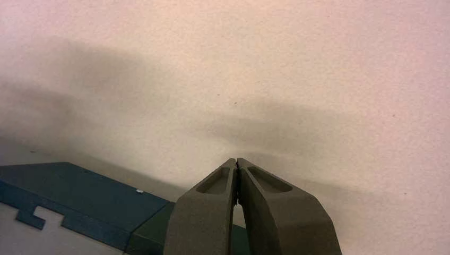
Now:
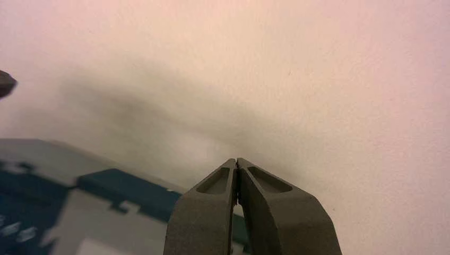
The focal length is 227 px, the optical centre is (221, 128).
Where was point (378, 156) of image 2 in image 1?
[395, 212]
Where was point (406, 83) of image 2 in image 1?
[421, 88]
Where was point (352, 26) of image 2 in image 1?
[322, 17]
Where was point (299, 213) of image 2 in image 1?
on the gripper
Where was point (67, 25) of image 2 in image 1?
out of view
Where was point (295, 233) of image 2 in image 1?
on the gripper
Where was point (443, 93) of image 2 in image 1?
out of view
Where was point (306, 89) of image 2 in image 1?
[266, 123]
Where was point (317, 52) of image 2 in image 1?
[275, 64]
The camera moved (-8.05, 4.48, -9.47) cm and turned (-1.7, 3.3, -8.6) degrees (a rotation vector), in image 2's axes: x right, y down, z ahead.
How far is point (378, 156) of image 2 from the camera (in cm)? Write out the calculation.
Same point in image 1: (395, 212)
Lens distortion: small
With the camera's turn undone = (395, 212) rotated by (1.7, -3.3, 8.6) degrees = (360, 224)
Disparity in y = 224 − 156 = 68 px
Pixels from centre = 224 − 128 = 96 px
Depth = (focal length × move down − pixels from centre × move ahead) ÷ disparity = (227 × 4.48 − 96 × (-9.47)) ÷ 68 = (1016.96 − (-909.12)) ÷ 68 = 1926.08 ÷ 68 = 28.3 cm
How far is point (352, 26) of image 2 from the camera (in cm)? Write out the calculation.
Same point in image 1: (322, 17)
Lens distortion: small
With the camera's turn undone = (322, 17) rotated by (1.7, -3.3, 8.6) degrees = (324, 27)
Disparity in x = 324 − 352 = -28 px
Pixels from centre = 324 − 221 = 103 px
Depth = (focal length × move right − pixels from centre × move ahead) ÷ disparity = (227 × (-8.05) − 103 × (-9.47)) ÷ (-28) = (-1827.35 − (-975.41)) ÷ (-28) = -851.94 ÷ (-28) = 30.4 cm
